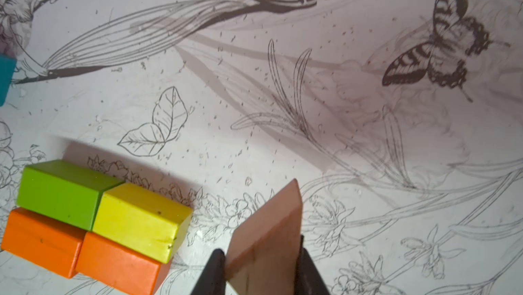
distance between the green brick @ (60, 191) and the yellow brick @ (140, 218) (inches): 2.5
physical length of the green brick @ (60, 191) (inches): 2.4
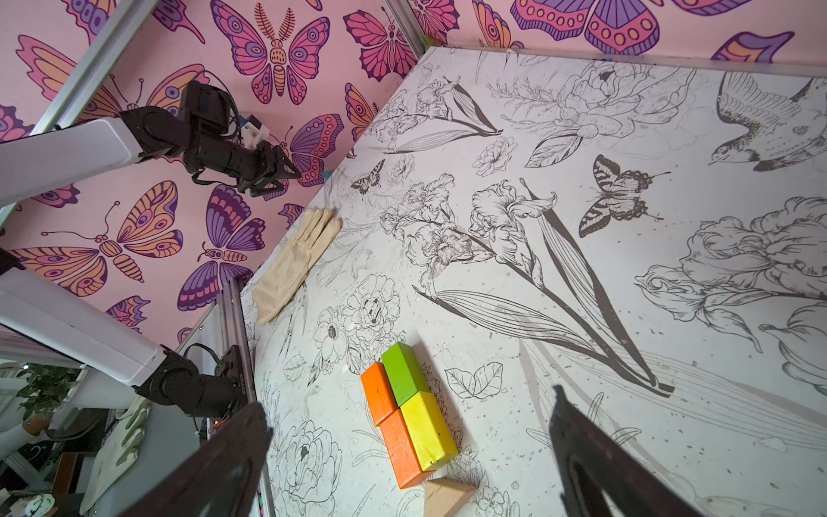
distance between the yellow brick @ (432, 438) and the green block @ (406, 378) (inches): 2.5
